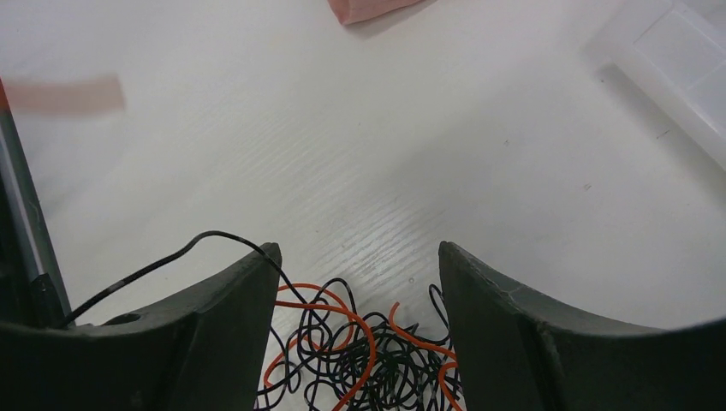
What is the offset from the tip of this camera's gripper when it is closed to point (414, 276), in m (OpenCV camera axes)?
(0.029, 0.018, 0.037)

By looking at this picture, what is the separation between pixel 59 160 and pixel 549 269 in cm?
33.0

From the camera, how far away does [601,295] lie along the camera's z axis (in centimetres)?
16.4

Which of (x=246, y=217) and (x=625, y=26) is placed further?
(x=246, y=217)

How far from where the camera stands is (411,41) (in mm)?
224

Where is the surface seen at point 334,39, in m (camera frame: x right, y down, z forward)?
(-0.017, -0.108, 0.238)

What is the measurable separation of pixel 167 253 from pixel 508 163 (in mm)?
204

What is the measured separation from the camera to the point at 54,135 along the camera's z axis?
0.277m

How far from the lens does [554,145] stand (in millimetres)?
187

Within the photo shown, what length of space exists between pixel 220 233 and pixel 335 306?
8.4 centimetres

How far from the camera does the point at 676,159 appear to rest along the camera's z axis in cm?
17.2

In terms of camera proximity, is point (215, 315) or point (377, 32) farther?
point (377, 32)

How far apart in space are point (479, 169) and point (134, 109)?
24.1 cm

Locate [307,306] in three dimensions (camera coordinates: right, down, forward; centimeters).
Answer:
(-2.8, 5.3, 19.4)

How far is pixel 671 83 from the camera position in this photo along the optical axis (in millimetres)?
151

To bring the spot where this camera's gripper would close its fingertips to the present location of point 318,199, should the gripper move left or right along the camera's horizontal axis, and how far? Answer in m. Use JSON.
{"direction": "left", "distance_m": 0.022}

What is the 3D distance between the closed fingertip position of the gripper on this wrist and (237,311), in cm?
6.2

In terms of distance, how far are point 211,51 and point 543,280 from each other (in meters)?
0.255

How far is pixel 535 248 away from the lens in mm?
176

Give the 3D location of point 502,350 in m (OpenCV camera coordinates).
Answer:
(0.031, 0.032, 0.082)

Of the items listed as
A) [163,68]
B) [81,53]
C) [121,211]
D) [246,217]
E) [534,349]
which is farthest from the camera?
[81,53]

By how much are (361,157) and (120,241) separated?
16.5 centimetres

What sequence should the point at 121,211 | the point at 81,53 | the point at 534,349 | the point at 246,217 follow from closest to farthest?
1. the point at 534,349
2. the point at 246,217
3. the point at 121,211
4. the point at 81,53

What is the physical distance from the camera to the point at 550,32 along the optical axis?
20.4 centimetres

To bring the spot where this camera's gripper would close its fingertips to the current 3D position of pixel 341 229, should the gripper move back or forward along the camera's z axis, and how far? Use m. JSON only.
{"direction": "forward", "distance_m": 0.053}

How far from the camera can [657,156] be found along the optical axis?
17.4 centimetres
